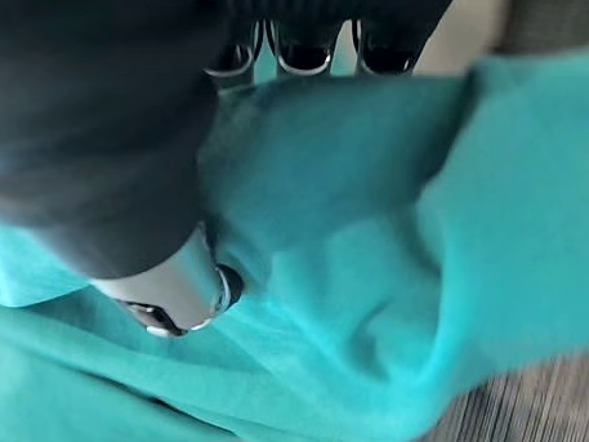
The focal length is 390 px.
Relative to the camera, is pixel (12, 394) nearer than pixel (224, 166)? Answer yes or no. -> No
Let me know the depth of the green shirt at (409, 232). -> 12.3 centimetres
Estimate the distance between the camera and pixel (344, 183). -> 11.7 centimetres
